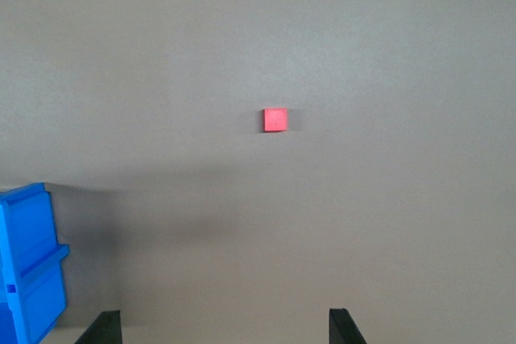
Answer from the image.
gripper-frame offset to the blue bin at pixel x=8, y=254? 316 mm to the left, 67 mm down, 312 mm forward
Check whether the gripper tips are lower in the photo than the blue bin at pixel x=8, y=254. yes
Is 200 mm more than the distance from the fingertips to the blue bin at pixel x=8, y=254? no
